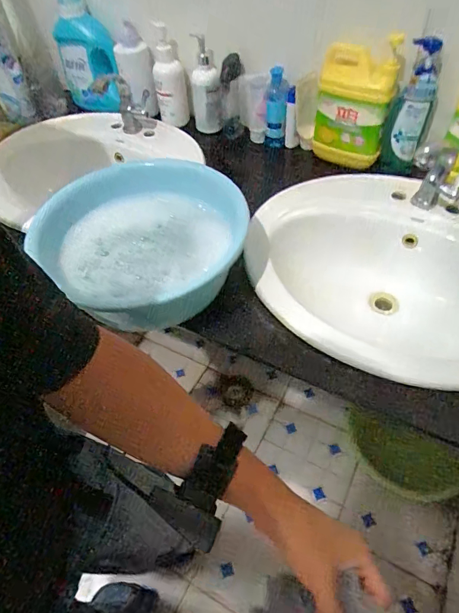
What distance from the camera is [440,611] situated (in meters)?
1.001

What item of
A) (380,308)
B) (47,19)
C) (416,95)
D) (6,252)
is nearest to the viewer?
(6,252)

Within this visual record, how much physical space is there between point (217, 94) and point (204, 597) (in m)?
1.253

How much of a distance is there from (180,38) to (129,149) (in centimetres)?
26.9

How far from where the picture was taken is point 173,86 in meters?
0.959

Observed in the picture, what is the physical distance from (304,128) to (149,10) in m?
0.459

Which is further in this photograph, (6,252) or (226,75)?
(226,75)

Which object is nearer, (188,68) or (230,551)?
(188,68)

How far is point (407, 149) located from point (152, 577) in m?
1.214

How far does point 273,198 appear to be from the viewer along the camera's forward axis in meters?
0.787

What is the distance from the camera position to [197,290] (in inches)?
23.86

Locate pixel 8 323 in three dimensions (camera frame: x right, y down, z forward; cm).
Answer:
(-20.6, 1.6, 37.4)

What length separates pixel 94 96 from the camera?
3.517 feet

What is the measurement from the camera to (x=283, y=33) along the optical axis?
31.89 inches

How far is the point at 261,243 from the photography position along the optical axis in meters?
0.786

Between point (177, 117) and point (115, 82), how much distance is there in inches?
6.36

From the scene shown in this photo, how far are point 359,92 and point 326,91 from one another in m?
0.068

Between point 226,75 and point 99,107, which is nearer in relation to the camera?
point 226,75

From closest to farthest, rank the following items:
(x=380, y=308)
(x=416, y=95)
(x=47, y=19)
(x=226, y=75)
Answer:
(x=416, y=95), (x=380, y=308), (x=226, y=75), (x=47, y=19)

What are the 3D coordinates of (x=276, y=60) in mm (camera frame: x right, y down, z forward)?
(105, -551, 905)

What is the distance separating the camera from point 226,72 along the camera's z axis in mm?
892

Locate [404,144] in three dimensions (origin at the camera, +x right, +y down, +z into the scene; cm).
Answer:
(33.8, -31.2, 77.8)

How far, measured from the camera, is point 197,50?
893 mm
